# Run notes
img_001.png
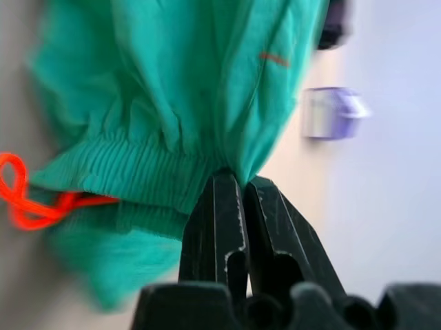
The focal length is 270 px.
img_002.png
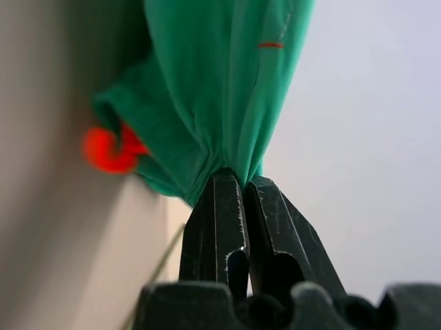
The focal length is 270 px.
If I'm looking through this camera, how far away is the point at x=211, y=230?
6.3 centimetres

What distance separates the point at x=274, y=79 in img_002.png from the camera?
7.3 centimetres

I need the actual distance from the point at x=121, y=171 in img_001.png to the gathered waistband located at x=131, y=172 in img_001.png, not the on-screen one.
0.4 centimetres

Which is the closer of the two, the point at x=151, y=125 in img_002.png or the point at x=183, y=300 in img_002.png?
the point at x=183, y=300 in img_002.png

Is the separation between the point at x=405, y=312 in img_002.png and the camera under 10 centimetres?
yes

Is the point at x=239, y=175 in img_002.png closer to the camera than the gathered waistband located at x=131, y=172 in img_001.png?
yes

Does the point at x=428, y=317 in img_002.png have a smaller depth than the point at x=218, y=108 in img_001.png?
yes

